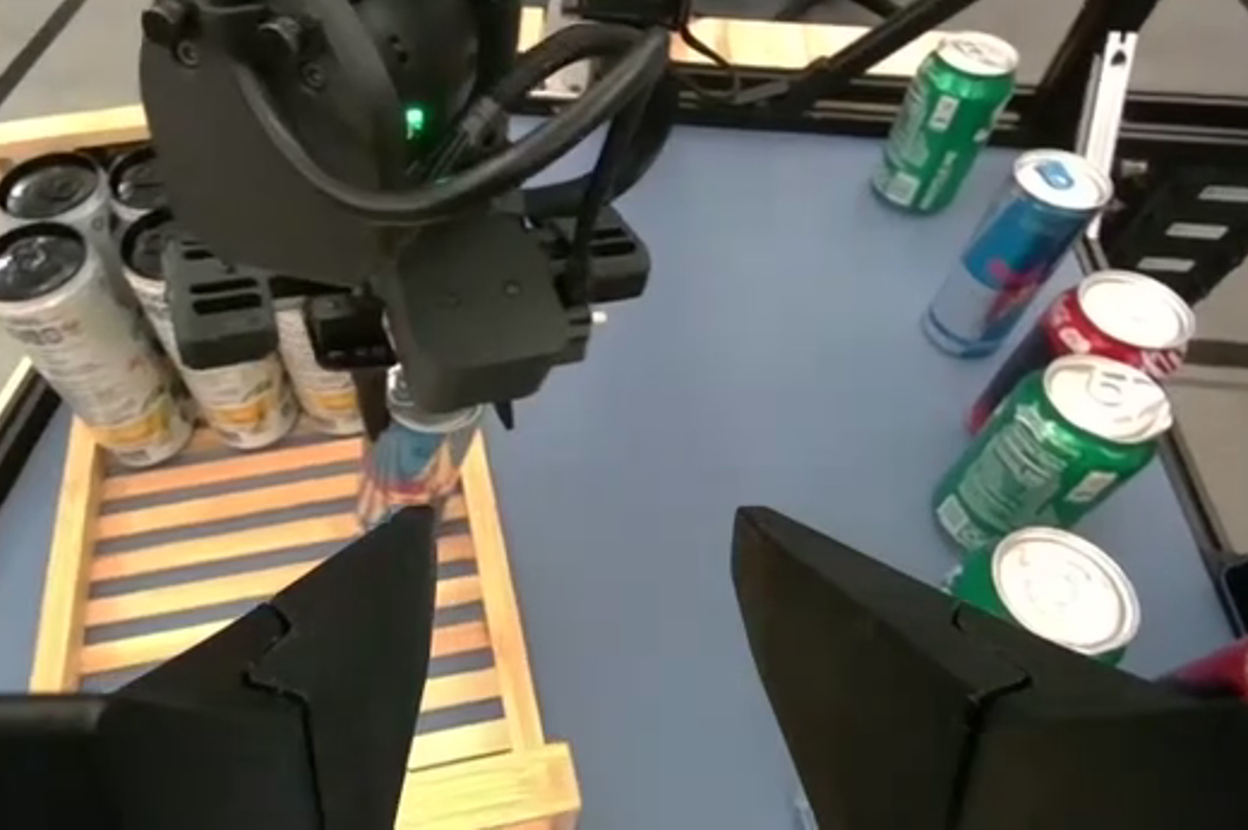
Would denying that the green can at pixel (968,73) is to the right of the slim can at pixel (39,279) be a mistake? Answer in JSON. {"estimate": "yes"}
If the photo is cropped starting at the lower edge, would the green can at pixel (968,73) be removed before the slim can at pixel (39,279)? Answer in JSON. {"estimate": "no"}
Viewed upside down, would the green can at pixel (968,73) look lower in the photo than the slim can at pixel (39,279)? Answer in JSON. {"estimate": "yes"}
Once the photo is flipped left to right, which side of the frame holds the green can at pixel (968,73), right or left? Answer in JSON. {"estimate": "left"}
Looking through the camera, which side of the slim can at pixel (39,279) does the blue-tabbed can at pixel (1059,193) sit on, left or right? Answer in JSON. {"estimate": "right"}
